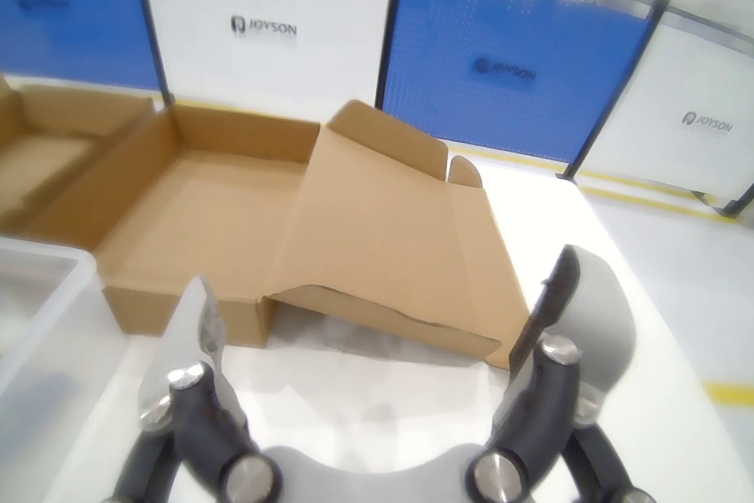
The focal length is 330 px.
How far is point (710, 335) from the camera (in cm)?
162.5
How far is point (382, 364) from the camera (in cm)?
29.5
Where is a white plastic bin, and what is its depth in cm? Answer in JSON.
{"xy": [53, 378], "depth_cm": 18.8}
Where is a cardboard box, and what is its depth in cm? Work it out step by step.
Location: (346, 219)
Edges: (53, 202), (502, 240)
Size in pixels = √((502 − 53)² + (240 − 202)²) = 451 px
Real size ≈ 49.3 cm
Depth = focal length × real size / size in pixels = 330 × 49.3 / 451 = 36.1 cm
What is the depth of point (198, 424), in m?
0.068
